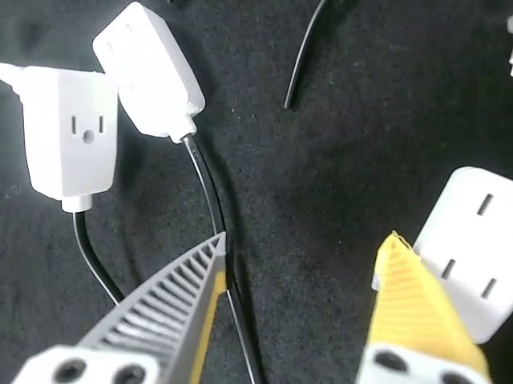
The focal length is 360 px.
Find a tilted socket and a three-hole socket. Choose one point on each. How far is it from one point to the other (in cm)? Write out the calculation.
Tilted socket: pixel (148, 67), depth ≈ 14.7 cm
Three-hole socket: pixel (70, 136), depth ≈ 15.0 cm
Difference across the image ≈ 4.3 cm
Depth difference = 15.0 - 14.7 = 0.3 cm
Distance = sqrt(difference across the image^2 + depth difference^2) = sqrt(4.3^2 + 0.3^2) = 4.3 cm
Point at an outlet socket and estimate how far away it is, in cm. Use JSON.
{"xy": [473, 241], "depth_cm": 10.5}
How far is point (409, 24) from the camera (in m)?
0.128
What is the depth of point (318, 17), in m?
0.137
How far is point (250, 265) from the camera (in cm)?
15.4
